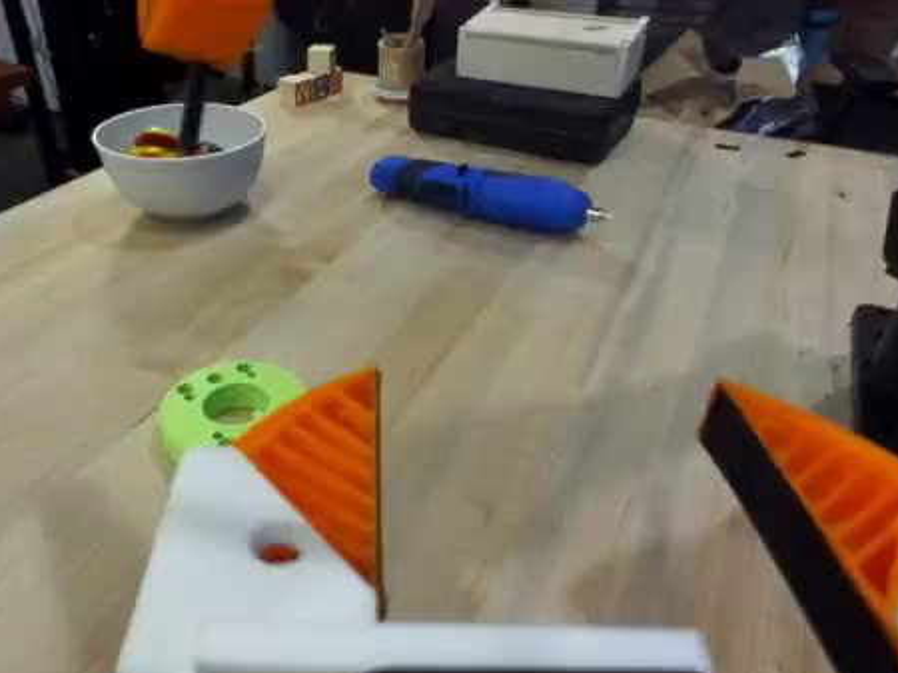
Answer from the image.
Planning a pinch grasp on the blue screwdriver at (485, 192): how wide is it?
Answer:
~45 mm.
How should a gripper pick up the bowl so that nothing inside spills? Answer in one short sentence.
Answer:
Grip it firmly by the rim and keep it level while lifting it slowly.
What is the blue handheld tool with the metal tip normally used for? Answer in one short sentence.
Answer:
It looks like a power screwdriver, which is normally used for driving screws.
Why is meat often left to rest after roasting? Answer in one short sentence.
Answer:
Resting helps the meat keep its juices when it is cut.
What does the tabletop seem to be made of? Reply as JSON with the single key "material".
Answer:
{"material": "wood"}
